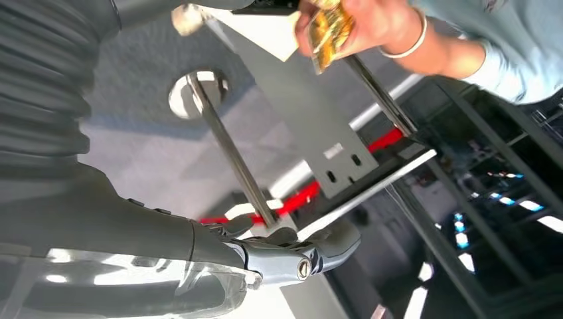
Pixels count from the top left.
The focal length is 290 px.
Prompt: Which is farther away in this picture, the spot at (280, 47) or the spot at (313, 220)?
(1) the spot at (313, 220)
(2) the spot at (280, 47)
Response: (1)

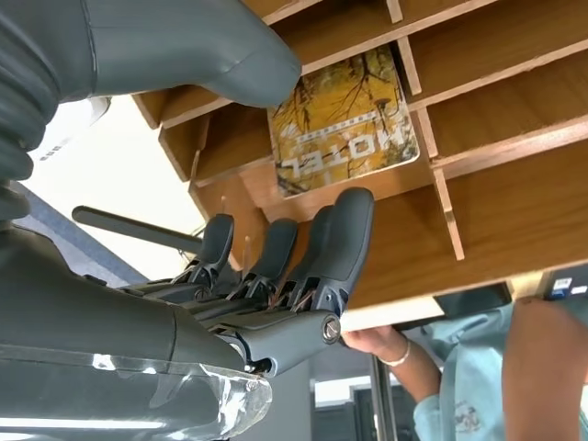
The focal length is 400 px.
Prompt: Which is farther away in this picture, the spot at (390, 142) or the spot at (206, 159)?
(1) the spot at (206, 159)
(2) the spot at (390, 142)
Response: (1)

